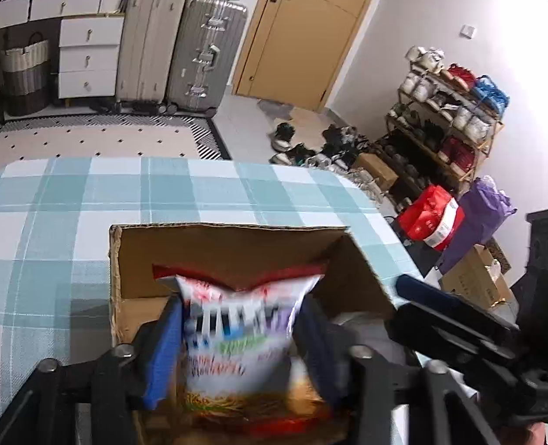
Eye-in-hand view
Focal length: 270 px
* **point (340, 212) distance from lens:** 0.552 meters
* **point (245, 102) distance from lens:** 2.406 meters
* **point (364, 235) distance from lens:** 0.528 meters
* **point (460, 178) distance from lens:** 1.510 meters
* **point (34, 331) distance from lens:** 0.179 meters
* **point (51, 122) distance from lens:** 1.232 meters
